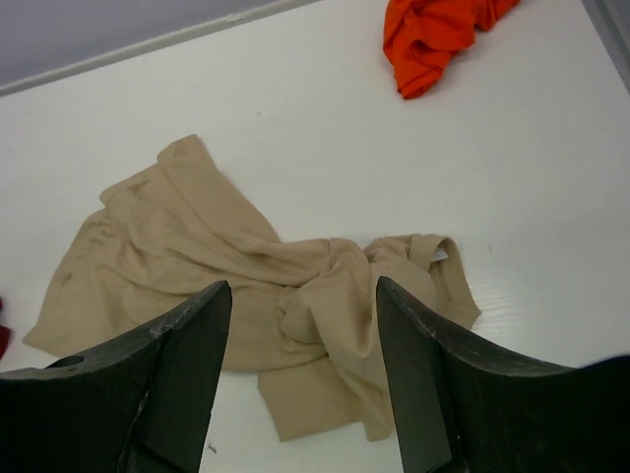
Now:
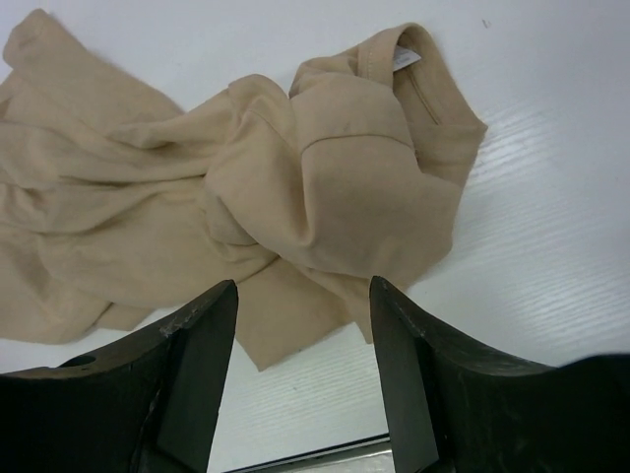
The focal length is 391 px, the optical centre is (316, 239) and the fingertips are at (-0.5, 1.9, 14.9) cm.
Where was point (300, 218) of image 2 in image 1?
[361, 339]
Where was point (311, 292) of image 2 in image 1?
[337, 389]
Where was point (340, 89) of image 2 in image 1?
[402, 269]
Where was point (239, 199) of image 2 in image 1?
[323, 314]
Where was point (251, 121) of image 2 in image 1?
[340, 267]
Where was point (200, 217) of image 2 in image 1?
[276, 313]
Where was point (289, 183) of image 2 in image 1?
[356, 313]
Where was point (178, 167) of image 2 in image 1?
[268, 273]
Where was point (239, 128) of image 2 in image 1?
[332, 269]
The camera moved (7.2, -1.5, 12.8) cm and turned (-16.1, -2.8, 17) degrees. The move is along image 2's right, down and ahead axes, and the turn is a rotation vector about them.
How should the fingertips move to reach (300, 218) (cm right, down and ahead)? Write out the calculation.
In image 1: (361, 339)
Lens distortion: small
Without the rotation = (361, 339) rotated by (16.1, 2.8, -17) degrees = (390, 209)
Disparity in x = 390 - 300 = 90 px
Pixels from centre = 390 - 316 = 74 px
Depth = (focal length * move right - pixels from centre * move ahead) / disparity = (391 * 7.2 - 74 * 12.8) / 90 = (2815.2 - 947.2) / 90 = 1868 / 90 = 20.8 cm
Right of the camera = (x - centre x) * depth / focal length = (300 - 316) * 20.8 / 391 = -0.9 cm
Down from the camera = (y - centre y) * depth / focal length = (218 - 239) * 20.8 / 391 = -1.1 cm
From the fingertips = (right, down, depth) - fingertips = (-0.9, -1.1, 20.8) - (-0.5, 1.9, 14.9) = (-0.4, -3.0, 5.9) cm
If I closed now, would that point be between the fingertips? no
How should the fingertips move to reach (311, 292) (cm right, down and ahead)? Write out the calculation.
In image 1: (337, 389)
Lens distortion: small
Without the rotation = (337, 389) rotated by (16.1, 2.8, -17) degrees = (379, 260)
Disparity in x = 379 - 311 = 68 px
Pixels from centre = 379 - 316 = 63 px
Depth = (focal length * move right - pixels from centre * move ahead) / disparity = (391 * 7.2 - 63 * 12.8) / 68 = (2815.2 - 806.4) / 68 = 2008.8 / 68 = 29.5 cm
Right of the camera = (x - centre x) * depth / focal length = (311 - 316) * 29.5 / 391 = -0.4 cm
Down from the camera = (y - centre y) * depth / focal length = (292 - 239) * 29.5 / 391 = 4.0 cm
From the fingertips = (right, down, depth) - fingertips = (-0.4, 4.0, 29.5) - (-0.5, 1.9, 14.9) = (0.1, 2.1, 14.6) cm
If I closed now, would that point be between the fingertips? no
